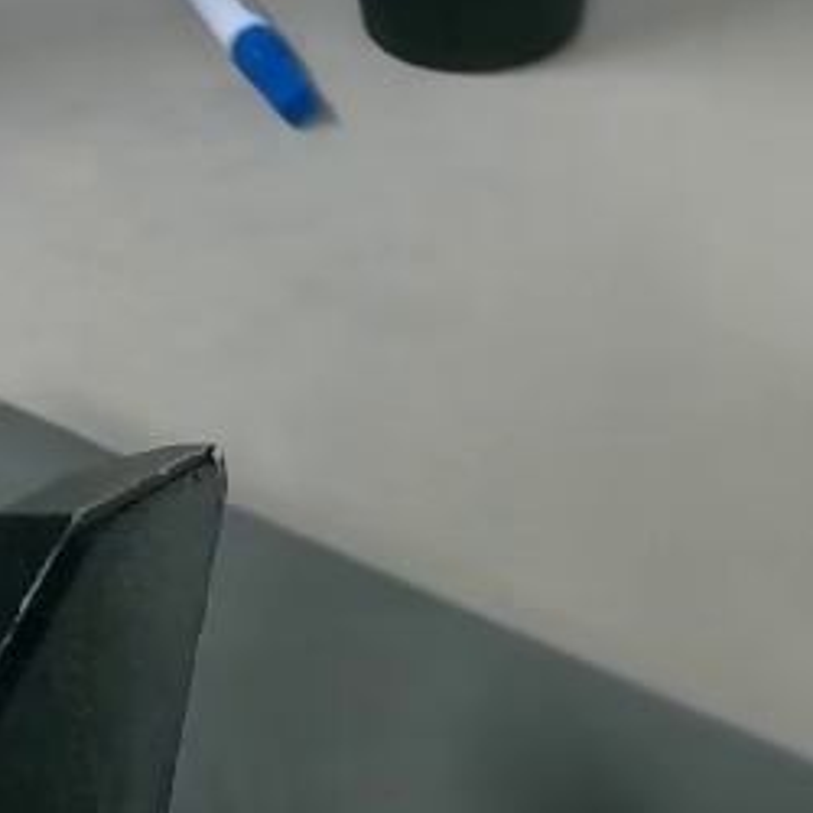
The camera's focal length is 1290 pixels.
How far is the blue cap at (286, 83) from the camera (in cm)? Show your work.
Actual size ≈ 2.6 cm
Edges: (240, 32), (317, 116)
Size in pixels = √((317 − 240)² + (116 − 32)²) = 114 px
Depth = focal length × actual size ÷ size in pixels = 1290 × 2.6 ÷ 114 = 29.4 cm
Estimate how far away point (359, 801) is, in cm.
15.2
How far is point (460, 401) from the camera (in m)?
0.229
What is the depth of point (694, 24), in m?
0.336
